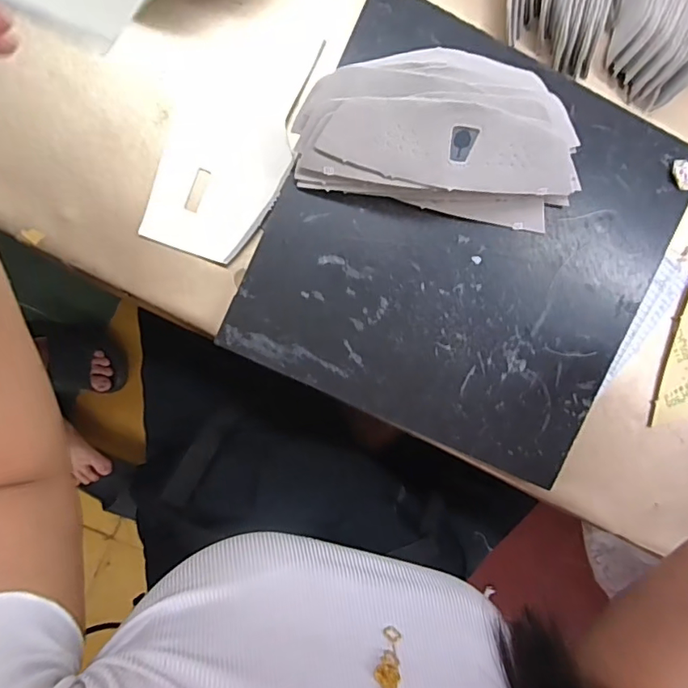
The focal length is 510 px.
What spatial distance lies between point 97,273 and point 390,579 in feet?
1.05

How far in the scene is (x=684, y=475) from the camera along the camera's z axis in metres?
0.45

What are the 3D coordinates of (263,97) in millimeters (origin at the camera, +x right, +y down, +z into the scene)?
(-63, -193, 410)

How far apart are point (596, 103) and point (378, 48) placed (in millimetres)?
178

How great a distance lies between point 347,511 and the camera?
443 millimetres

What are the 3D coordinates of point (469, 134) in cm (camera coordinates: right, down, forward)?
(8.4, -13.9, 34.6)

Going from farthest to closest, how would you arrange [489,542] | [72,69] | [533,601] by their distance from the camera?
[533,601]
[489,542]
[72,69]

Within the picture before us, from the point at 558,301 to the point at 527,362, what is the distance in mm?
55

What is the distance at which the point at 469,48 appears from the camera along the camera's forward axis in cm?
40.0

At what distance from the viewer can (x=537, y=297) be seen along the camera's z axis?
1.361ft

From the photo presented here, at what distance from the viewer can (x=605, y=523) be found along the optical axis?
45.4 centimetres

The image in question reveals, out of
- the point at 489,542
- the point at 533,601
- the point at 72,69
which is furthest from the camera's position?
the point at 533,601

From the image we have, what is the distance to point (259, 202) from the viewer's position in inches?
16.08

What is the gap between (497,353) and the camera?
1.361 feet

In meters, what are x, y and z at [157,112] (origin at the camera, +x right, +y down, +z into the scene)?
(-0.145, -0.179, 0.405)

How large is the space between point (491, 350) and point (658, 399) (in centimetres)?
16.8

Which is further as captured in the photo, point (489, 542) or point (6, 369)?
point (489, 542)

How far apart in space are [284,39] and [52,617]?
0.42 m

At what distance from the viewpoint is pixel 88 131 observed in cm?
40.5

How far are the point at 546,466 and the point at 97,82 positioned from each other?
1.541ft

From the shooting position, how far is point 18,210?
0.40 metres

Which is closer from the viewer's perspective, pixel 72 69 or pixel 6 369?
pixel 6 369
